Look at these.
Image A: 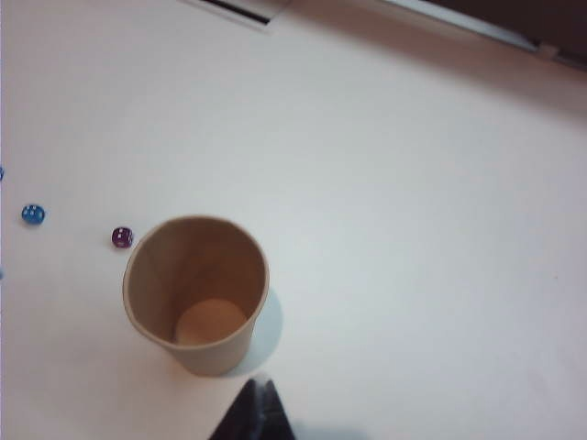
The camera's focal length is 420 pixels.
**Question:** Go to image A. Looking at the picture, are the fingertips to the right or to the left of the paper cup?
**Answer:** Right.

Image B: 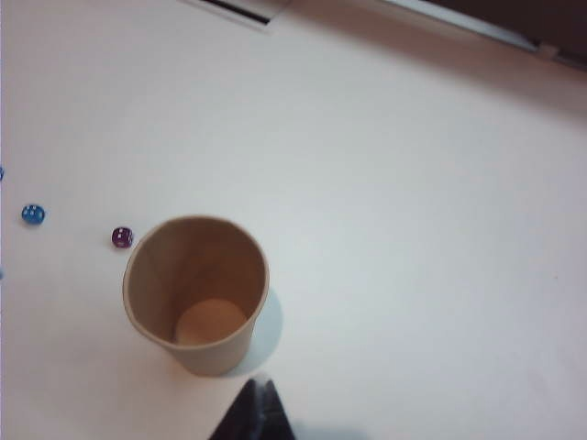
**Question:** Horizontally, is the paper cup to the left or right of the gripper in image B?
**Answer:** Left.

